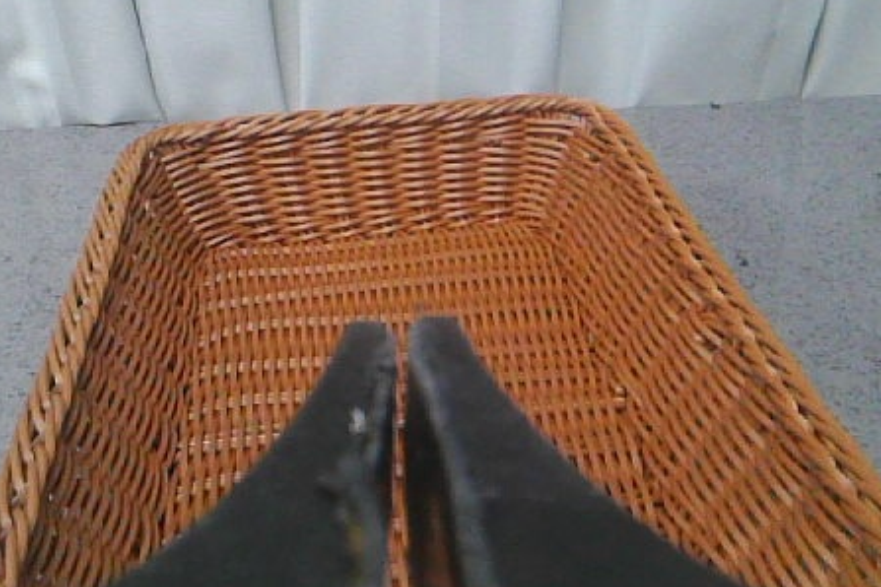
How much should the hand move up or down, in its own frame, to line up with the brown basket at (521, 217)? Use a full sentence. The up/down move of the end effector in its own frame that lines it up with the brown basket at (521, 217) is 12.7 centimeters down.
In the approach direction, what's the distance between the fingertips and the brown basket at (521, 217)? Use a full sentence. The along-axis distance from the fingertips to the brown basket works out to 35.1 centimeters.
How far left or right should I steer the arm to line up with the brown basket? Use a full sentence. The horizontal offset in the image from the tool tip to the brown basket is 7.0 centimeters right.
